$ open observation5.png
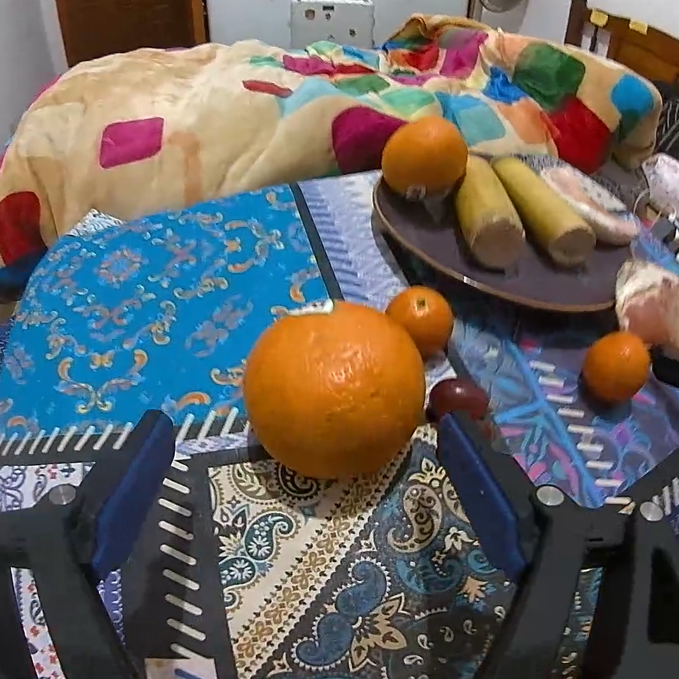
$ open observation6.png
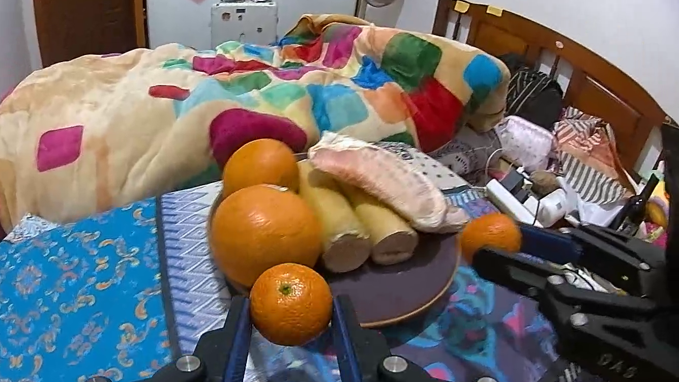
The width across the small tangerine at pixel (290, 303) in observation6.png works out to 3 cm.
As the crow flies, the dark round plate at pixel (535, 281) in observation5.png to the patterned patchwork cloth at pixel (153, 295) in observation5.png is 23 cm.
